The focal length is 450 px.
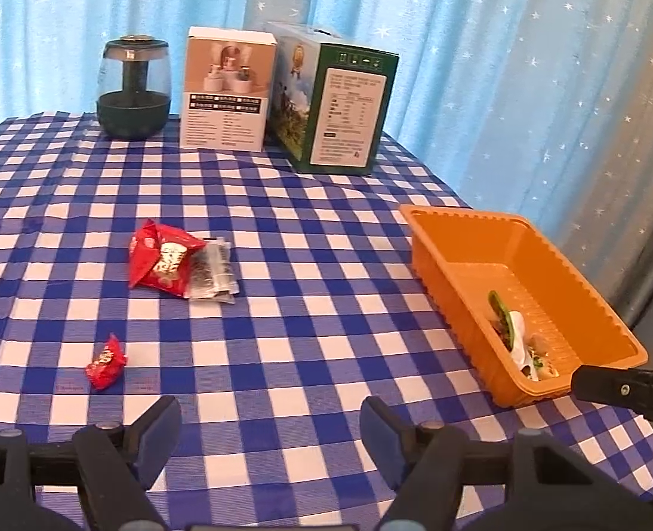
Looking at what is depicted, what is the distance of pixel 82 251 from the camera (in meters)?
0.418

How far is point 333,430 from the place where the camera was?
323 millimetres

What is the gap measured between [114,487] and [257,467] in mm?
240

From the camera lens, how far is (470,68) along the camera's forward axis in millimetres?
910

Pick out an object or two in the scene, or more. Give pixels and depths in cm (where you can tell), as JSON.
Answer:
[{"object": "white box", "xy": [227, 88], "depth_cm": 63.2}, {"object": "red snack bag", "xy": [161, 258], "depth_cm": 39.0}, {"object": "dark glass jar", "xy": [134, 88]}, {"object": "clear packet", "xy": [216, 273]}, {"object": "small red candy", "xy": [106, 364], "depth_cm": 29.4}, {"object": "orange tray", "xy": [463, 234], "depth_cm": 54.5}]

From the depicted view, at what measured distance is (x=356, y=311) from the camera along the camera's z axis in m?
0.442

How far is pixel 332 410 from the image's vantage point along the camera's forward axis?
1.107ft

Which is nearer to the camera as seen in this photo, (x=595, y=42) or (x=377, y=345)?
(x=377, y=345)

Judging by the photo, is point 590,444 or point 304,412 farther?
point 590,444

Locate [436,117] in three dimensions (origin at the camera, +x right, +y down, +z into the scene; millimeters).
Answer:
(266, -351, 1004)

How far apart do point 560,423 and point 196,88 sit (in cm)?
64.6

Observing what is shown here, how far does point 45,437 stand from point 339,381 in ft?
0.777

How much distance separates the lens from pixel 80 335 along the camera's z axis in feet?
1.088

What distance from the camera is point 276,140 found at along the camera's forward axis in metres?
0.746

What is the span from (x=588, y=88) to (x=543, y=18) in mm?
230

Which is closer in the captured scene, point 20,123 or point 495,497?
point 495,497

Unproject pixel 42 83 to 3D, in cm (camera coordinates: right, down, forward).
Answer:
(-67.2, -46.0, 85.7)

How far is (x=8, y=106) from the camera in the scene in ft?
2.838
